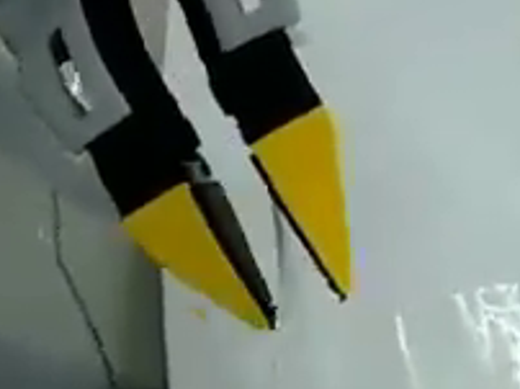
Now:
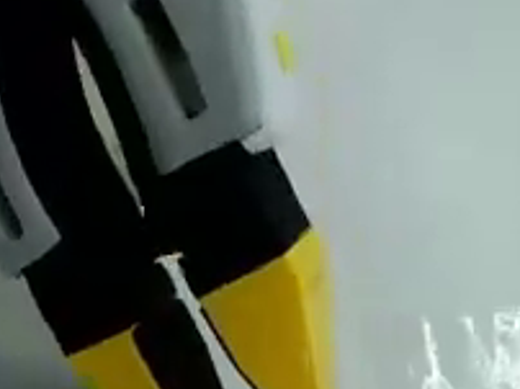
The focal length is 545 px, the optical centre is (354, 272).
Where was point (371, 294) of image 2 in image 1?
[386, 262]
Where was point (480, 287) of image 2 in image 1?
[493, 254]
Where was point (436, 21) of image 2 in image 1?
[449, 9]
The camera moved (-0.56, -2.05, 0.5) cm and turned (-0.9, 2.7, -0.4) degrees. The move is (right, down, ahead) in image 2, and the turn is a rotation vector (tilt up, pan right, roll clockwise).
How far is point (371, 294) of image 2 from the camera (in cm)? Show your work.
Same point in image 1: (386, 262)
Lens distortion: small
Without the rotation = (386, 262) rotated by (0.9, -2.7, 0.4) degrees = (360, 254)
Disparity in y = 254 - 294 = -40 px
Pixels from centre = 254 - 272 = -18 px
Depth = (focal length · move down - pixels from centre · move ahead) / disparity = (545 · (-2.05) - (-18) · 0.5) / (-40) = (-1117.25 - (-9)) / (-40) = -1108.25 / (-40) = 27.7 cm
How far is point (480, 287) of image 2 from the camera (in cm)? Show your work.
Same point in image 1: (493, 254)
Lens distortion: small
Without the rotation = (493, 254) rotated by (0.9, -2.7, 0.4) degrees = (466, 247)
Disparity in y = 247 - 287 = -40 px
Pixels from centre = 247 - 272 = -25 px
Depth = (focal length · move down - pixels from centre · move ahead) / disparity = (545 · (-2.05) - (-25) · 0.5) / (-40) = (-1117.25 - (-12.5)) / (-40) = -1104.75 / (-40) = 27.6 cm
